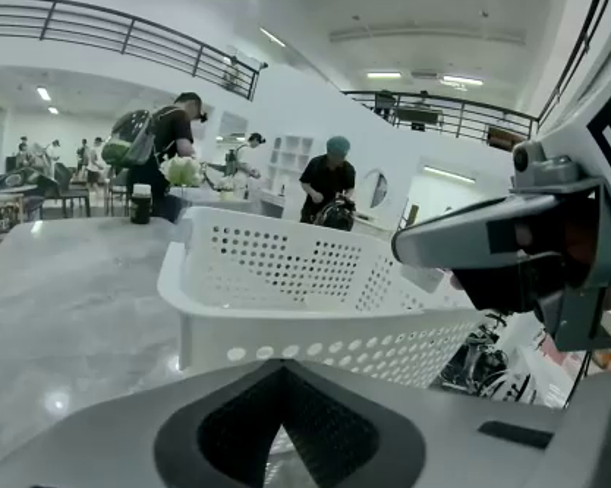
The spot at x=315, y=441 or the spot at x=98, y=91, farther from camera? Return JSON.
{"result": "spot at x=98, y=91"}
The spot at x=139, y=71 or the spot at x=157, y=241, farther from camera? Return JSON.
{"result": "spot at x=139, y=71"}
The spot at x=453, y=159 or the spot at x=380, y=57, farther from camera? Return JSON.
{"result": "spot at x=380, y=57"}
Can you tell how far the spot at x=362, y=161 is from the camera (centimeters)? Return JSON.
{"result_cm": 348}
